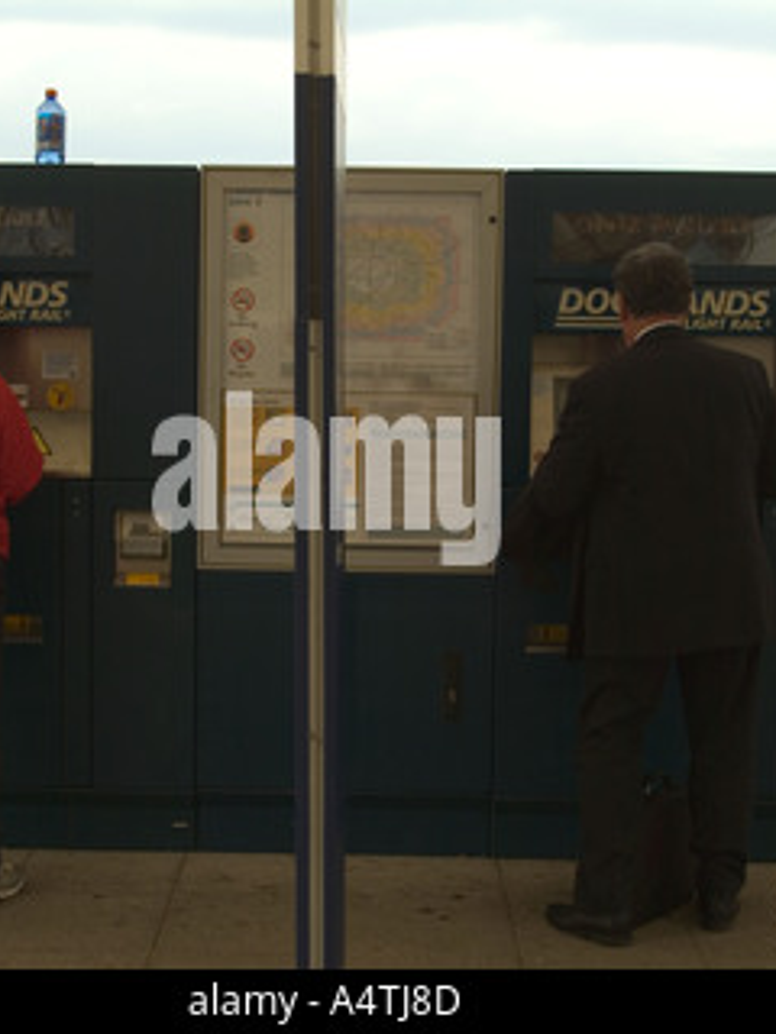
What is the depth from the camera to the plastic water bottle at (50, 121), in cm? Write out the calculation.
Edges: (51, 87), (50, 165)
True size across the line of sight ≈ 26.3 cm
Size in the image = √((51 − 50)² + (165 − 87)²) = 78 px
Focal length ≈ 1520 px
Distance from the camera = focal length × true size / size in the image = 1520 × 26.3 / 78 = 512.5 cm
